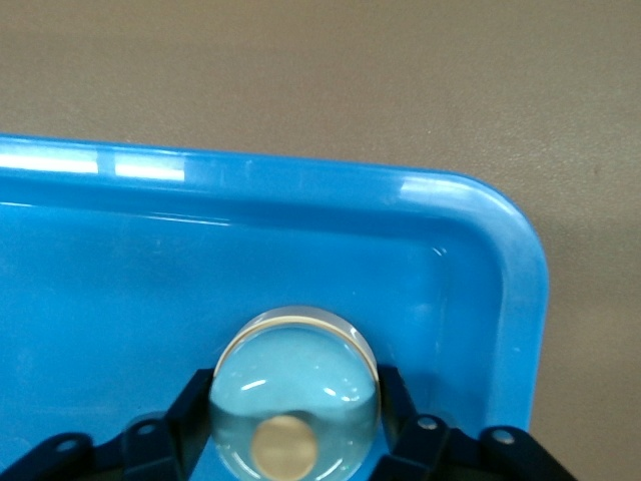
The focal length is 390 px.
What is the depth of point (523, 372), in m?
0.120
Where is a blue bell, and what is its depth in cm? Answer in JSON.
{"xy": [296, 386], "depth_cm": 12.1}
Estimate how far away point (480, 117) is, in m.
0.144
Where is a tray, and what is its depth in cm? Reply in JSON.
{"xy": [521, 301], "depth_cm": 11.8}
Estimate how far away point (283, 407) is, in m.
0.119
